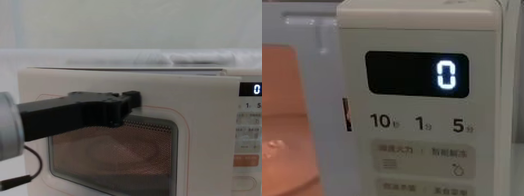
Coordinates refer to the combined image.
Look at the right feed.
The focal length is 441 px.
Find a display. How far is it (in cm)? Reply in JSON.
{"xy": [416, 73], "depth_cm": 22.0}
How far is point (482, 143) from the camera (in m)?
0.23
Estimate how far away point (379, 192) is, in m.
0.26
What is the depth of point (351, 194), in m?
0.27
